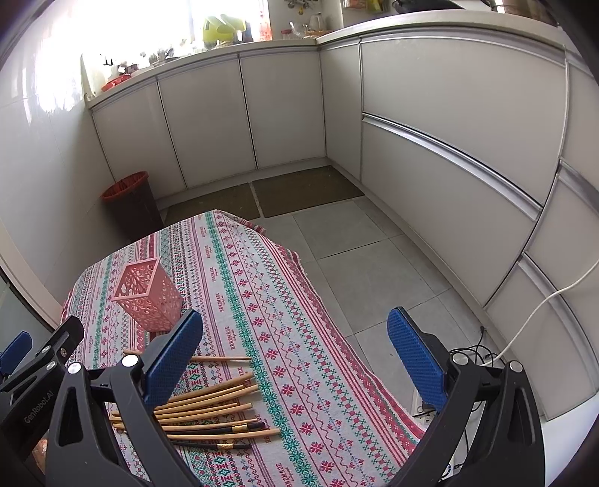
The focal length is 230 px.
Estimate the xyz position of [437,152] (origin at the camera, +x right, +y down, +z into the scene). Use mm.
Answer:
(373, -250, 486)

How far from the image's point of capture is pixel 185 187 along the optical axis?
111.2 cm

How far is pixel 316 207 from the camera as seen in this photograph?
3.288 feet

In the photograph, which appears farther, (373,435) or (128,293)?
(128,293)

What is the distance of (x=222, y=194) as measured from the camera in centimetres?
116.8

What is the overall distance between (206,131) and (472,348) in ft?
4.405

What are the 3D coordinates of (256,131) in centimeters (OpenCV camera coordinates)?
(-19.8, -58.1, 103.9)

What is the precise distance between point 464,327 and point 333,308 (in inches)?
15.94

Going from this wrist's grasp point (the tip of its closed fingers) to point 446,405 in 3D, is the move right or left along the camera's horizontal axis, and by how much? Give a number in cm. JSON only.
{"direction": "right", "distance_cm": 4.1}

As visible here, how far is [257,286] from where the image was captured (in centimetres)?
37.8

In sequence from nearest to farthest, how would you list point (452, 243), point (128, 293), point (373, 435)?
point (373, 435) < point (128, 293) < point (452, 243)

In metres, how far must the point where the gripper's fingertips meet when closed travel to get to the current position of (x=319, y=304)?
0.241

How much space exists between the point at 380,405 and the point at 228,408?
0.619ft

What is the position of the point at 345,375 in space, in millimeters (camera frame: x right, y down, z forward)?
(62, 159, 253)

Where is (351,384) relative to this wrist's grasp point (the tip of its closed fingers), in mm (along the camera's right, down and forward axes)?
(67, 132, 114)

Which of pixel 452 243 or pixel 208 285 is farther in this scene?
pixel 452 243

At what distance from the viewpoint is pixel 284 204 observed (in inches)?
41.11

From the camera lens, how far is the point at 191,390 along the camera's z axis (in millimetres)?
246

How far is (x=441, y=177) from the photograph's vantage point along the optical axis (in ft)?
1.673

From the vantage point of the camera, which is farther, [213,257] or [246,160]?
[246,160]

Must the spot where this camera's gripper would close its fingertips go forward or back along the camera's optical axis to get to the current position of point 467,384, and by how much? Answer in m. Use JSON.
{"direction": "back", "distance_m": 0.081}

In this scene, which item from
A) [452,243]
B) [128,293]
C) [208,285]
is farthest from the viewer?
[452,243]

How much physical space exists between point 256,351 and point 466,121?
2.034 feet

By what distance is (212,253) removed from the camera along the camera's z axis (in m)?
0.454

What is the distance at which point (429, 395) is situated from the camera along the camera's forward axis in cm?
6.2

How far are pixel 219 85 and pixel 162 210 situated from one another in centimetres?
74.1

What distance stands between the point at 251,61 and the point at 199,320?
114.4 centimetres
